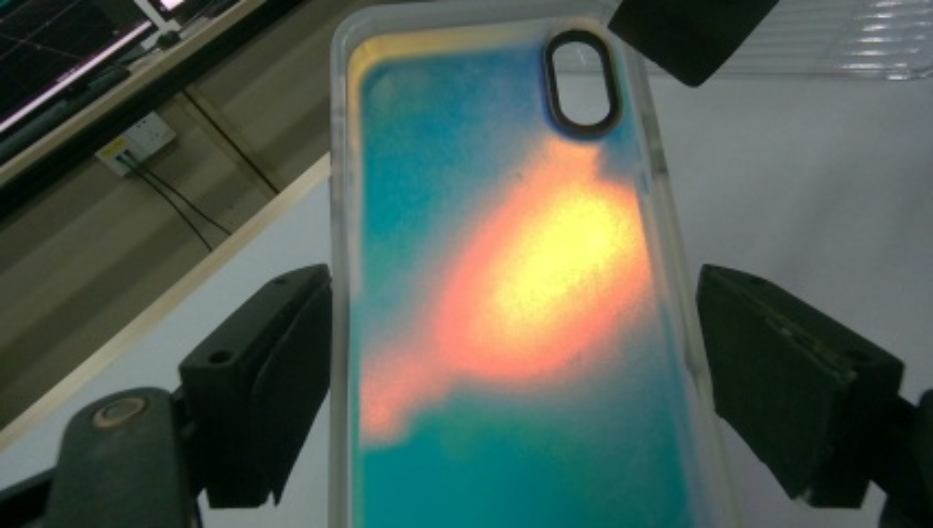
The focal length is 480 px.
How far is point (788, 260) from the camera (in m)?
0.172
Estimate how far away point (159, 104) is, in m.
1.230
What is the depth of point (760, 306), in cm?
7.5
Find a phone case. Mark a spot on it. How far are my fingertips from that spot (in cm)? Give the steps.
Where the fingertips would meet: pixel (507, 296), depth ~ 11.4 cm
Phone case: pixel (520, 419), depth ~ 8.3 cm
Forward = object depth - fingertip depth = 8.3 - 11.4 = -3.1 cm
Right of the fingertips ~ 0.0 cm
Down from the fingertips ~ 1.9 cm
Distance = sqrt(forward**2 + right**2 + down**2) = sqrt((-3.1)**2 + 0.0**2 + 1.9**2) = 3.6 cm
